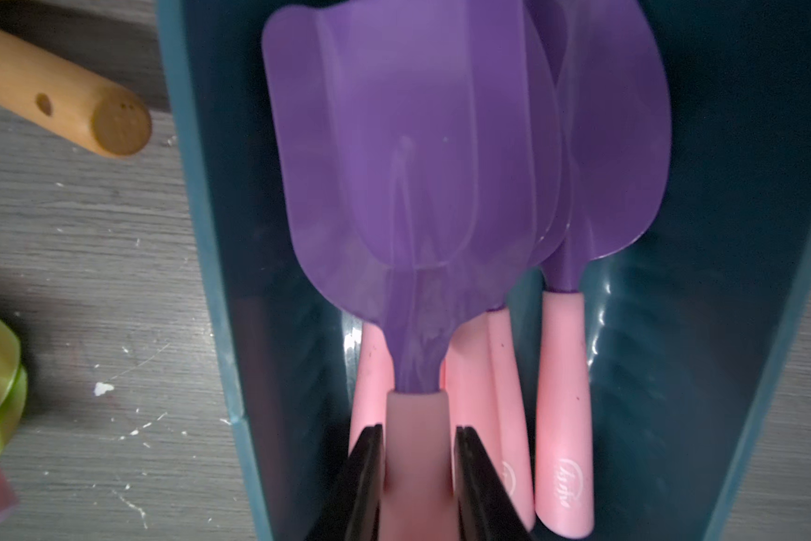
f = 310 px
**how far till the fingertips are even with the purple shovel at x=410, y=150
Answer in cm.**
2.5

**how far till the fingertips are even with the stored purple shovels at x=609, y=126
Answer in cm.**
6.3

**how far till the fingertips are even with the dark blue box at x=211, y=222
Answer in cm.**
1.2

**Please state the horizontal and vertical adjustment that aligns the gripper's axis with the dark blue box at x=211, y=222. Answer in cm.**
left: 5.5, up: 6.1

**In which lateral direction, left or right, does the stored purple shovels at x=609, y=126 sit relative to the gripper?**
right

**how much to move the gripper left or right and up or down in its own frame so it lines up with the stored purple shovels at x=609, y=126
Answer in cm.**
right: 6.7, up: 7.8

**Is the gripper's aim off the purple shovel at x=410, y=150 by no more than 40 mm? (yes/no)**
no

